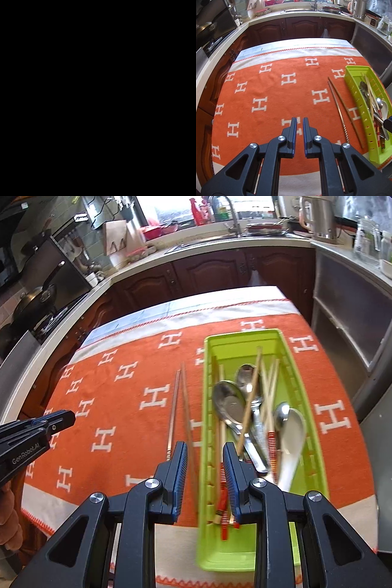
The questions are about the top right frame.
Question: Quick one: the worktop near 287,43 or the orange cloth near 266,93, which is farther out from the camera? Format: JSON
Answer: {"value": "worktop"}

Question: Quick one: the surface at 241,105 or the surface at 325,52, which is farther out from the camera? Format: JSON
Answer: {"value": "surface at 325,52"}

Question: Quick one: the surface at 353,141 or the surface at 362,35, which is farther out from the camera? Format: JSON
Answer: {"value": "surface at 362,35"}

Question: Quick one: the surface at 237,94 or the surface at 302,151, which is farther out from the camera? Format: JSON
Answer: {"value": "surface at 237,94"}

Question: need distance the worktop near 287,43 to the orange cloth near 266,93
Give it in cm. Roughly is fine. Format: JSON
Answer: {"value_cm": 31}

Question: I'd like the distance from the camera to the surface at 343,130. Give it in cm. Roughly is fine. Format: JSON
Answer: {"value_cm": 20}

